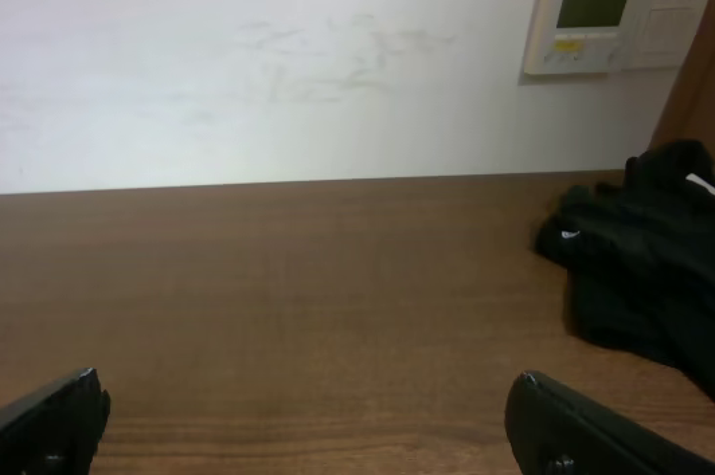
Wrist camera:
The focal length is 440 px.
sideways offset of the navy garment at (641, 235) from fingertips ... 314 mm to the right
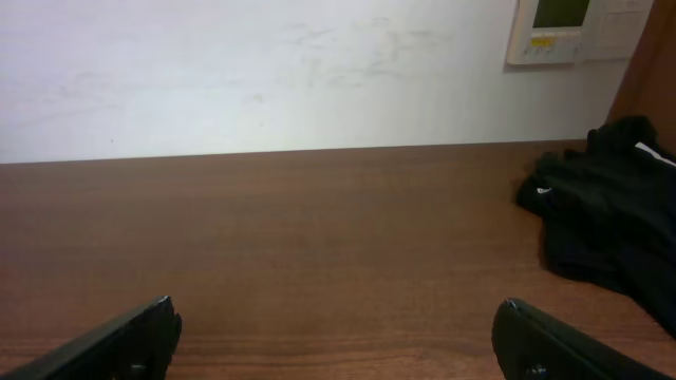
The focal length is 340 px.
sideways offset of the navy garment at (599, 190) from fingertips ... 316 mm to the right
